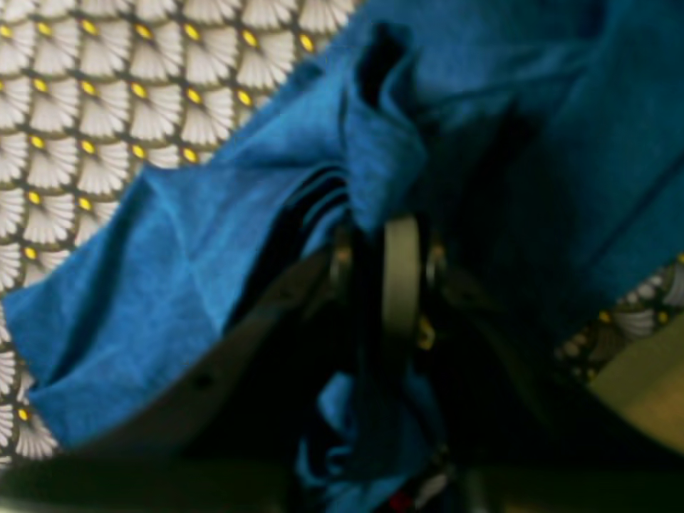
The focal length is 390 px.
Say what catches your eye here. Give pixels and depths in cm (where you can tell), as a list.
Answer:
- T-shirt (214, 256)
- scallop-patterned cloth (21, 142): 20.8 cm

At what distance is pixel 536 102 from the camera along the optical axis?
13.7 cm

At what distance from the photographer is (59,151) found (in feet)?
0.67

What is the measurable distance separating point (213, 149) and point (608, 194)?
0.553ft

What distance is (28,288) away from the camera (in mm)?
193

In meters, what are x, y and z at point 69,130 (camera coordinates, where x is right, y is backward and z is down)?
(-0.133, -0.202, -0.062)

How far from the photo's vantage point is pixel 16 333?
191mm

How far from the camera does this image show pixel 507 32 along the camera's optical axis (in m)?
0.15

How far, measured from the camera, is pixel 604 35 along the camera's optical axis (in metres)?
0.14

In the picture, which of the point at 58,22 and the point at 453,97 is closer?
the point at 453,97

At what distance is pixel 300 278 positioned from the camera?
94 mm

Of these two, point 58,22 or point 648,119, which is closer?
point 648,119

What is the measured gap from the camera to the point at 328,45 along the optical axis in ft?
0.56

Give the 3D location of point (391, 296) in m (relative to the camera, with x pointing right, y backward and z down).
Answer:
(0.012, -0.094, 0.010)

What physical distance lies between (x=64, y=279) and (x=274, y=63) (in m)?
0.14

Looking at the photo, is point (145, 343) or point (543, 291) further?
point (145, 343)
